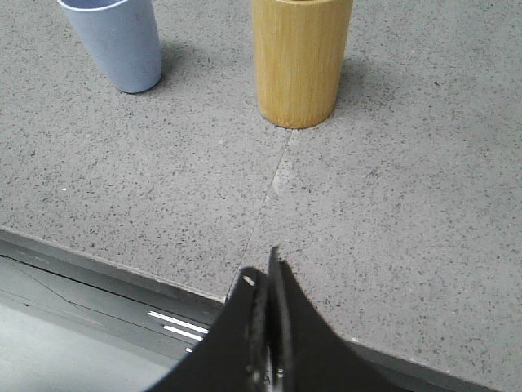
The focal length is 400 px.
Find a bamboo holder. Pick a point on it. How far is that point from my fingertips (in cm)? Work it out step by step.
Where the fingertips would meet: pixel (268, 296), depth ≈ 11.7 cm
Bamboo holder: pixel (299, 34), depth ≈ 30.2 cm
Forward = object depth − fingertip depth = 30.2 − 11.7 = 18.5 cm
Right of the fingertips ≈ 2.8 cm
Down from the fingertips ≈ -14.6 cm
Straight-line distance = √(forward² + right² + down²) = √(18.5² + 2.8² + (-14.6)²) = 23.7 cm
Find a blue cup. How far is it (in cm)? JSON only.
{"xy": [117, 30], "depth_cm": 35.3}
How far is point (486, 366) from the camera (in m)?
0.268
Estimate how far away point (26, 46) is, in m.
0.487
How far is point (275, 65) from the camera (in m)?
0.334
